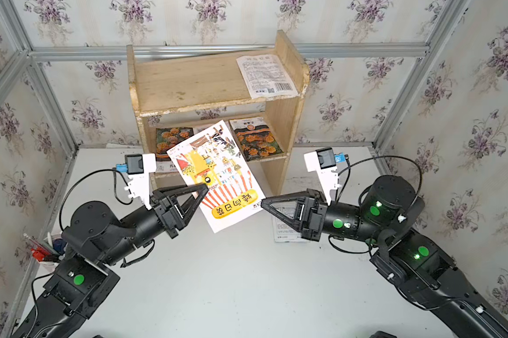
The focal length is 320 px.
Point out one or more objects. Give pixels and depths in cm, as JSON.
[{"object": "white barcode seed bag", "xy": [262, 74], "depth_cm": 78.2}]
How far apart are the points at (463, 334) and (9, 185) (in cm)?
104.8
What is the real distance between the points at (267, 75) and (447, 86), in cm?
57.5
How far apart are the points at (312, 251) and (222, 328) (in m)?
0.34
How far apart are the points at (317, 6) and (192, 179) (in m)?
0.67
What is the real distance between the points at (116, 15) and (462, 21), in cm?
95.0
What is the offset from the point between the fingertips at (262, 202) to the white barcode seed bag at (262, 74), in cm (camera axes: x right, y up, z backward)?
3.2, 29.3, -21.7
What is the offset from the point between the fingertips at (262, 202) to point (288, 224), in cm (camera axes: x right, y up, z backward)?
4.1, -3.5, 2.0
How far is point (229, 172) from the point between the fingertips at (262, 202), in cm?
7.9
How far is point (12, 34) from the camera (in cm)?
88.9
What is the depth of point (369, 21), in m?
0.93
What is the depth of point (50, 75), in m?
1.03
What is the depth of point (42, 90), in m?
1.04
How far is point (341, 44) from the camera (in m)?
0.98
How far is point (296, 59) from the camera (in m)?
0.75
